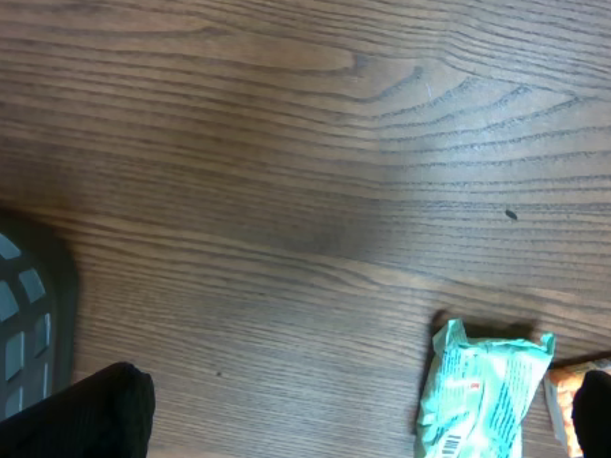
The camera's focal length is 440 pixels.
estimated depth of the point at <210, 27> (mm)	259
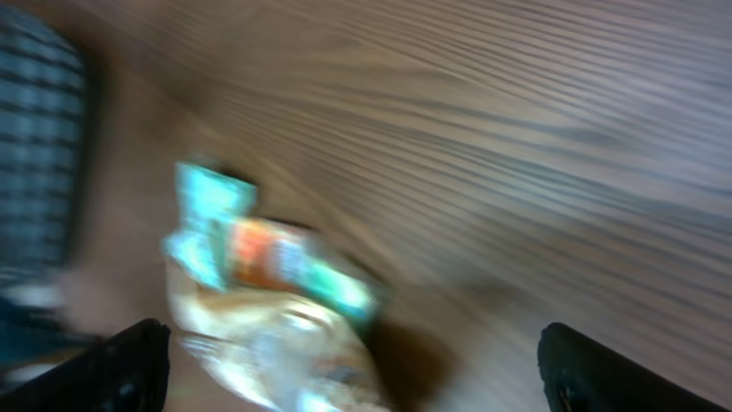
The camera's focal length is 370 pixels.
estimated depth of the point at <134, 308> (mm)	498
